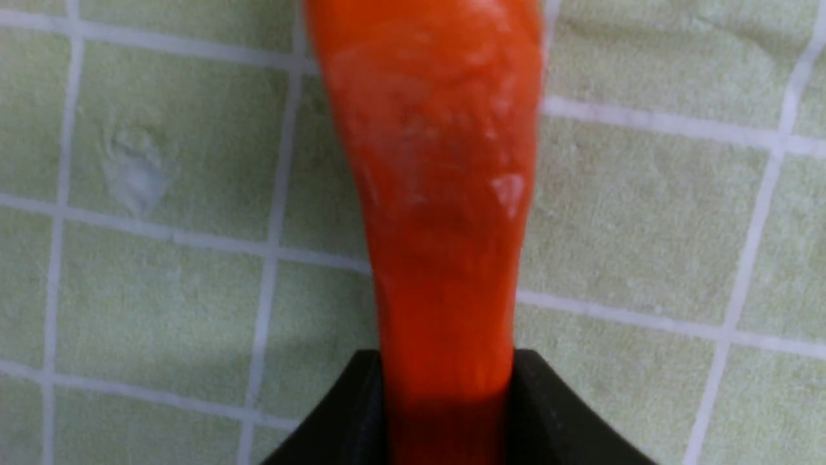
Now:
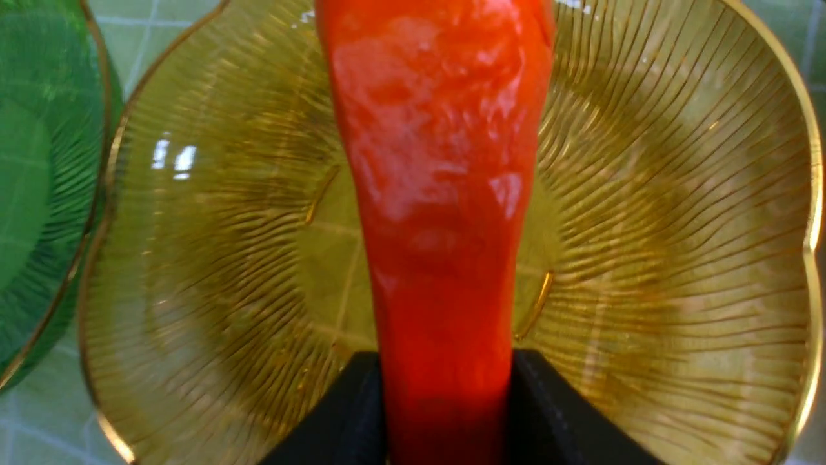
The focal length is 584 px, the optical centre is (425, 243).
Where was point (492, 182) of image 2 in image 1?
moved
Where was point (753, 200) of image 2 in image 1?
out of view
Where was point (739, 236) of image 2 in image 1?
out of view
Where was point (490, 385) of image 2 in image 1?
moved
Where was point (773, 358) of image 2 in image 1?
out of view
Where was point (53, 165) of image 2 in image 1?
out of view
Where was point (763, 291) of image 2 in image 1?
out of view
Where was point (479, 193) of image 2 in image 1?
moved
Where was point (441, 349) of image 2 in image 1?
moved
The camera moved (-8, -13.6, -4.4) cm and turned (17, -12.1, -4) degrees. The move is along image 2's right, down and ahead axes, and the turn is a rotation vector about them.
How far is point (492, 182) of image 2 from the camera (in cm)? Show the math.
Same point in image 1: it moved, so can't triangulate
Estimated depth ~ 8.3 cm
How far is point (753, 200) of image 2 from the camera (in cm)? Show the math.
Same point in image 1: out of view, so can't triangulate
Estimated depth ~ 17.1 cm
